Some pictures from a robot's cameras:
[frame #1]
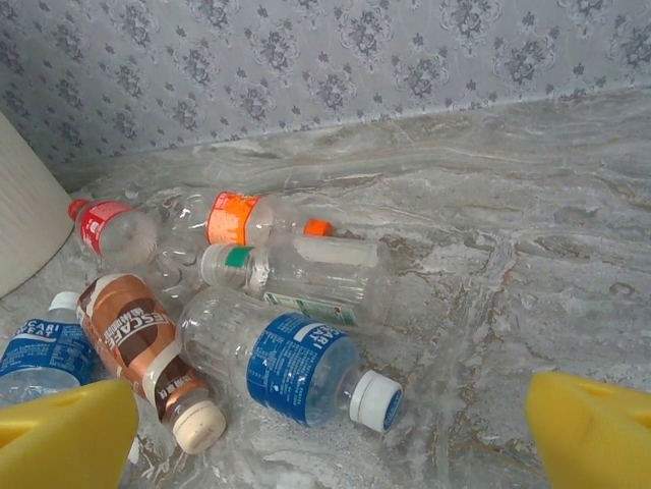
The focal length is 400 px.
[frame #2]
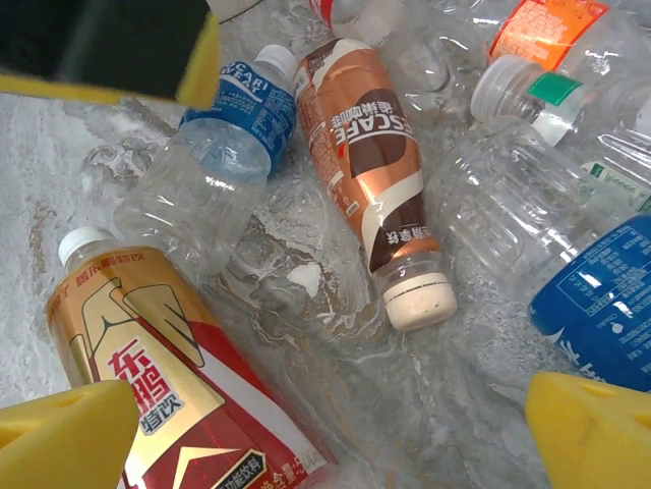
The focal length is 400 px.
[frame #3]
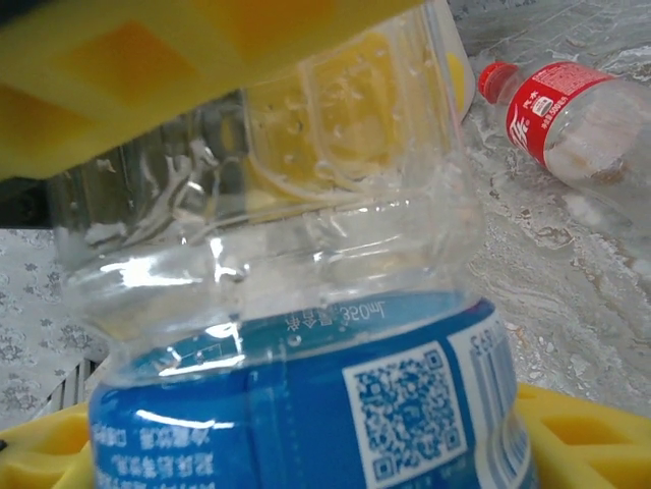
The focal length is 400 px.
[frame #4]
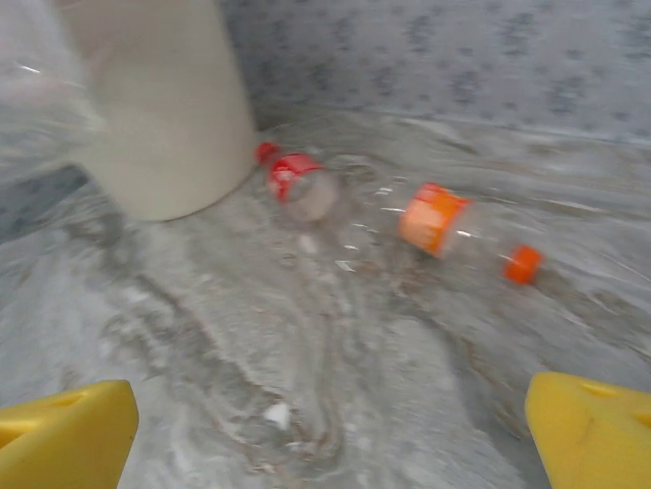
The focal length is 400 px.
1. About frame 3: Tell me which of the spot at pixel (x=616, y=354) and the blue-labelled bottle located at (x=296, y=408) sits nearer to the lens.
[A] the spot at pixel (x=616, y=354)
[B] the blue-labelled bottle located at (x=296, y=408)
B
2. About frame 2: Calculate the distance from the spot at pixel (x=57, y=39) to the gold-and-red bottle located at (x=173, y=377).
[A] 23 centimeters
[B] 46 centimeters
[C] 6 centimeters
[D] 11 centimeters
D
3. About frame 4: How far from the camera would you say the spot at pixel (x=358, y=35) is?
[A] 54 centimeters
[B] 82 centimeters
A
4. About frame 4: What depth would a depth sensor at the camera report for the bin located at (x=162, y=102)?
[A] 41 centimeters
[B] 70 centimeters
A
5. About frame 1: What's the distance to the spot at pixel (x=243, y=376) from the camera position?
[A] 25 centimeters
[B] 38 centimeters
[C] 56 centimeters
A
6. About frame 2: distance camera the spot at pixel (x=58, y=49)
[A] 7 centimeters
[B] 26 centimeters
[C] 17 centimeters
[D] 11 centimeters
D
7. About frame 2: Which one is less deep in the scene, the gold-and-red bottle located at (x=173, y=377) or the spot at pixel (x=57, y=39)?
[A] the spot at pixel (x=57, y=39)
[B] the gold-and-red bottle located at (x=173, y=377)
A
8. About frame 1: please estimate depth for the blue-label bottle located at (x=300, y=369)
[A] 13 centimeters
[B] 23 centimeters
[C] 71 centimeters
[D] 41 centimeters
B
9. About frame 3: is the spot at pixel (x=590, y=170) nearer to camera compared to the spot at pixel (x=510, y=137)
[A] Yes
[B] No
A
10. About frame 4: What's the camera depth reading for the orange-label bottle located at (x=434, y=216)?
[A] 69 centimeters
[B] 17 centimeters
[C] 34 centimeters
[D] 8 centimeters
C
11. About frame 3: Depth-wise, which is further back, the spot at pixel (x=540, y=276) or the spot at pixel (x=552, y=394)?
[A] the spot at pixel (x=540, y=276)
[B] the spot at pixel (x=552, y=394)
A
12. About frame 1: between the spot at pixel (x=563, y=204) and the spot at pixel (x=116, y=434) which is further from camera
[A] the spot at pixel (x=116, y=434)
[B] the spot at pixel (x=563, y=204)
B
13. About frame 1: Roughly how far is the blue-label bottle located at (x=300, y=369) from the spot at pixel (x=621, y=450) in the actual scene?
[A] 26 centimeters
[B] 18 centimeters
B
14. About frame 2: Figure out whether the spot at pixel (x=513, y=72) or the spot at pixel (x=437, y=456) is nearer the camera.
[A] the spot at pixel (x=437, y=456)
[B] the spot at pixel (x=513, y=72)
A
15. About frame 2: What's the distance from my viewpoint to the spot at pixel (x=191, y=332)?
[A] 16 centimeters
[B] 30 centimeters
A
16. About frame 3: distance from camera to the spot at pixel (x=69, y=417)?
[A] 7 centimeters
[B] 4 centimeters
A
